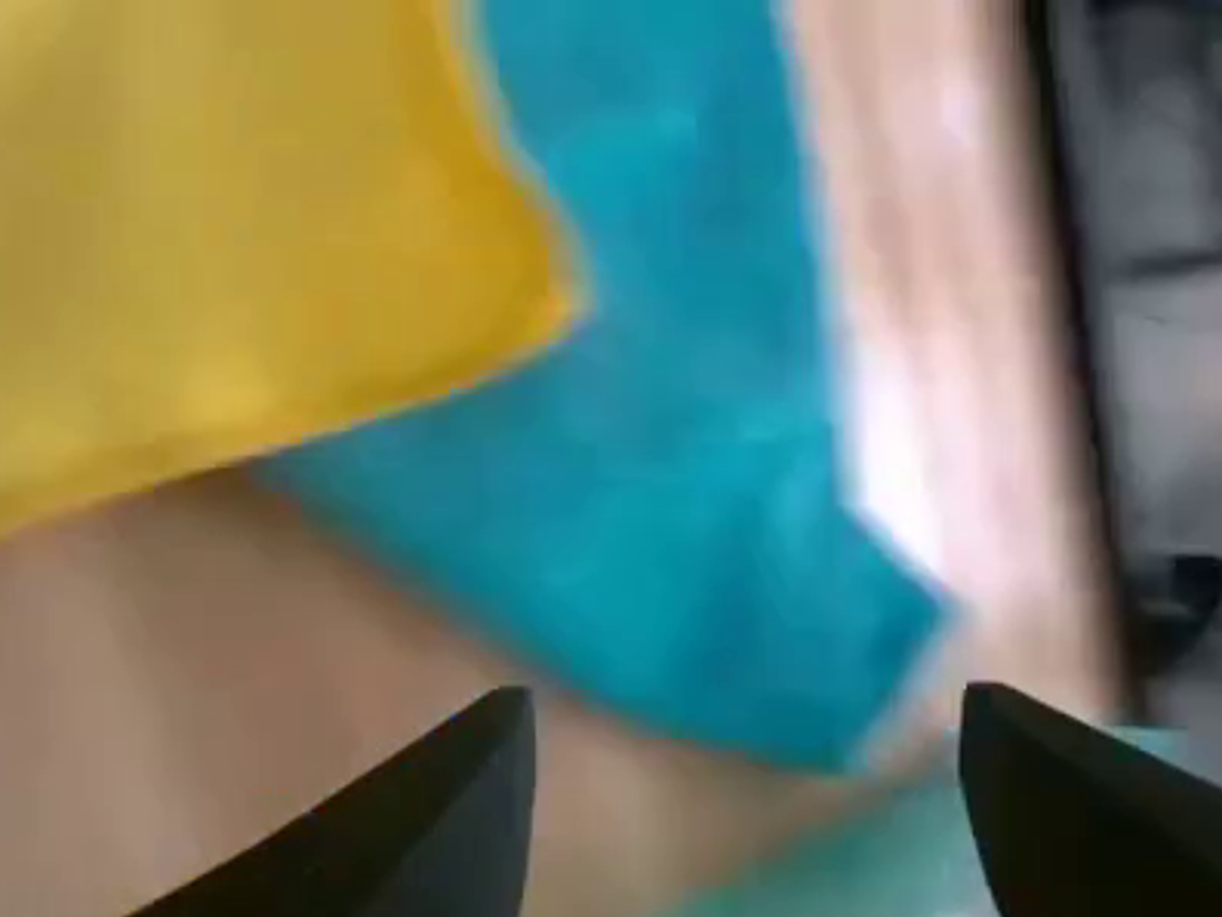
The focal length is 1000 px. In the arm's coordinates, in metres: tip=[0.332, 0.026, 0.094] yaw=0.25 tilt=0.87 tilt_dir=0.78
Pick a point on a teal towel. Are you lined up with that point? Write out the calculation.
Teal towel: pixel (647, 460)
Going straight down, the gripper lands at: (282, 667)
Gap right in the image ≈ 0.071 m
Gap up in the image ≈ 0.045 m
Image right, in the arm's axes = (cos(yaw), sin(yaw)) = (cos(0.25), sin(0.25)) = (0.969, 0.247)
Image up, in the arm's axes = (-sin(yaw), cos(yaw)) = (-0.247, 0.969)
Move = gap right · image right + gap up · image up = 0.071 · (0.969, 0.247) + 0.045 · (-0.247, 0.969) = (0.058, 0.061) m
Target = tip + move = (0.332, 0.026) + (0.058, 0.061) = (0.390, 0.087) m
Length of the move = √(0.058² + 0.061²) = 0.084 m
Lined up (within 0.02 m)? 0.084 ≥ 0.02, so no
